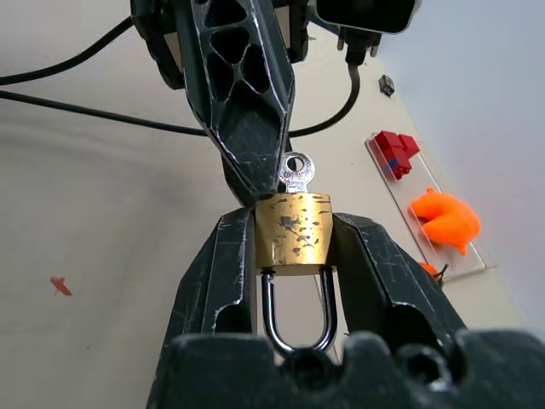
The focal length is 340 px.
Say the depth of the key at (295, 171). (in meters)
0.108 metres.
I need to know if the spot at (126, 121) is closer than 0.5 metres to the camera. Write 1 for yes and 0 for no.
1
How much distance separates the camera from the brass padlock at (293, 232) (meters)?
0.097 metres.
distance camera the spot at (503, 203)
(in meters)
0.526 metres.
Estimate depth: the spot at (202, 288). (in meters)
0.066 metres.
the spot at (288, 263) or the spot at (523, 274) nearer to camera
The spot at (288, 263).
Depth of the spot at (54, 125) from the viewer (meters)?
0.254 metres.
